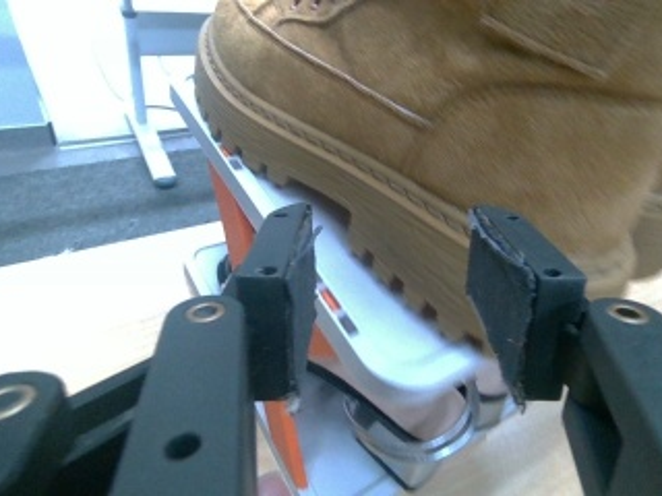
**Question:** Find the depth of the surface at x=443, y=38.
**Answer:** Depth: 14.9 centimetres.

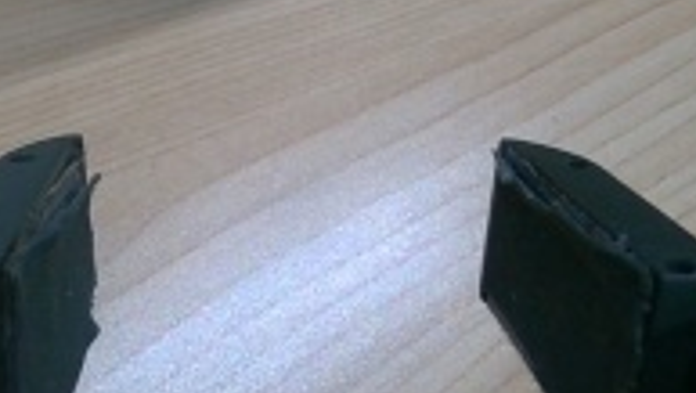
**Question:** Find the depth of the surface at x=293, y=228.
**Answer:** Depth: 17.0 centimetres.

